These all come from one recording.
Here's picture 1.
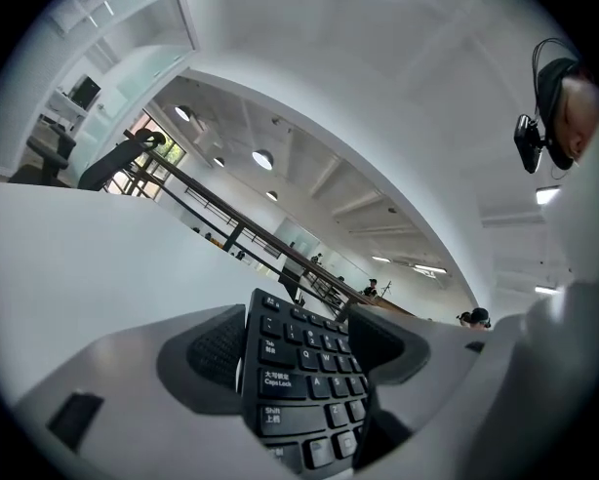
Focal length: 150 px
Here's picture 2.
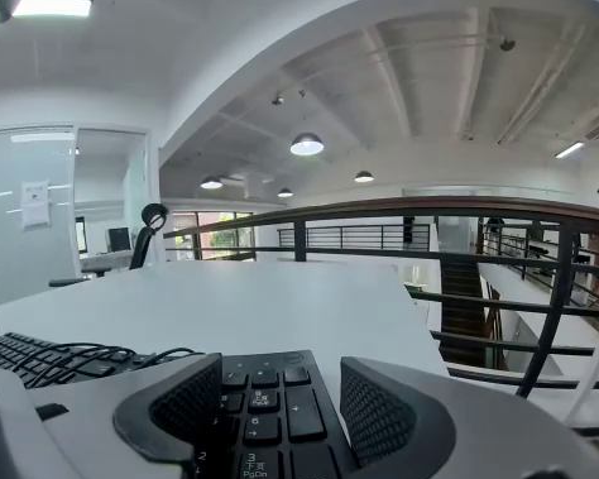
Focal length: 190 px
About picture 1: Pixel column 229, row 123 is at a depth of 12.0 feet.
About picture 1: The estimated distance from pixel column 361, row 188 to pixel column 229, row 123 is 15.0 feet.
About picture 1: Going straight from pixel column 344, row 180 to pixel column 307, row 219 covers 9.3 feet.
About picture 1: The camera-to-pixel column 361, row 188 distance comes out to 12.8 feet.
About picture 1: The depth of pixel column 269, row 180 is 20.1 feet.
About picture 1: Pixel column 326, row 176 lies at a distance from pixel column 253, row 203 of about 11.3 feet.
